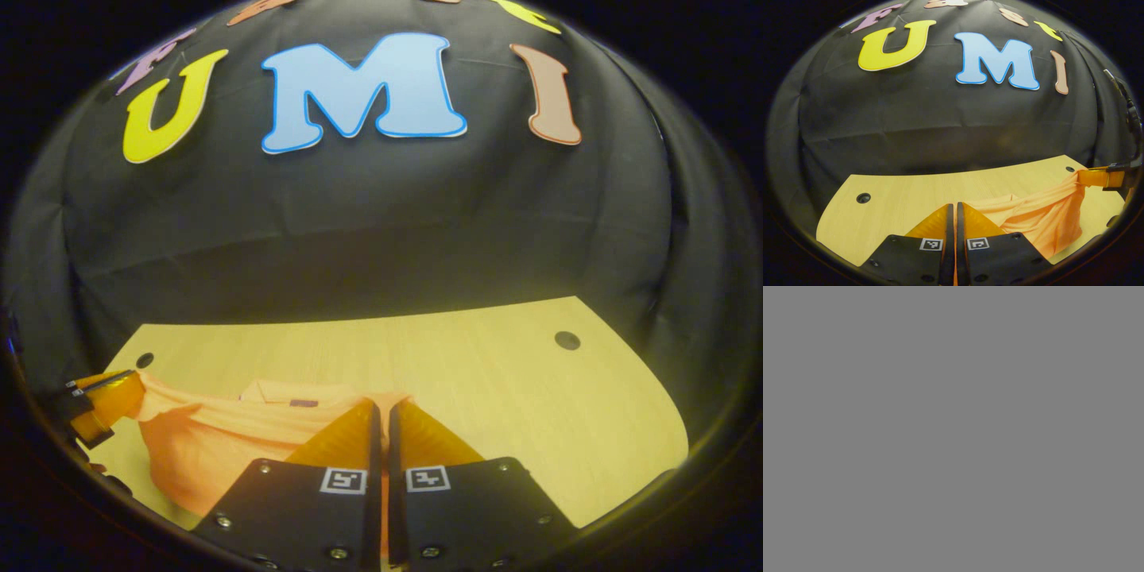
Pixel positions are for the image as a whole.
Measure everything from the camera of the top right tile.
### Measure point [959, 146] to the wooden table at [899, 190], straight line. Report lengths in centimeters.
29.4 cm

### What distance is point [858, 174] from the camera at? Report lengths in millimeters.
488 mm

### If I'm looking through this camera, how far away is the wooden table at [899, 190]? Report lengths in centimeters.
36.9 cm

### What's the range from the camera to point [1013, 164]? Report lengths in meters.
0.548 m

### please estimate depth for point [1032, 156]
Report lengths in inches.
21.4 in

